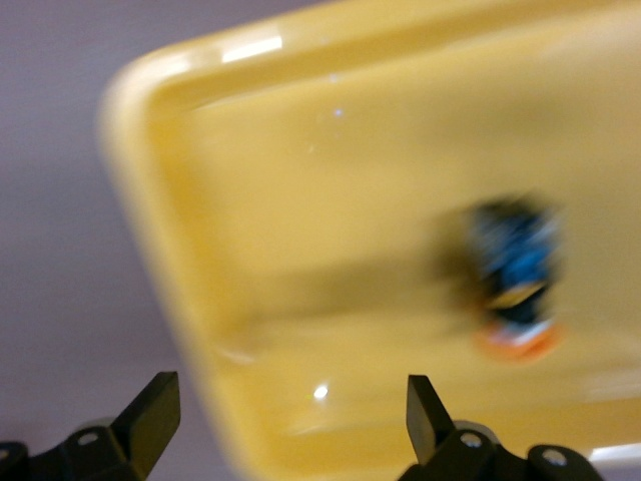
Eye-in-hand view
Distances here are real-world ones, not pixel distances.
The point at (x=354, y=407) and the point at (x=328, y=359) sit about 42mm from each other.
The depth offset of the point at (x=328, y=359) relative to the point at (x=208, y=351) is 35mm.
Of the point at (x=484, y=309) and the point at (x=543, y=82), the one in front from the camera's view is the point at (x=543, y=82).
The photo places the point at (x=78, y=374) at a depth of 263mm.
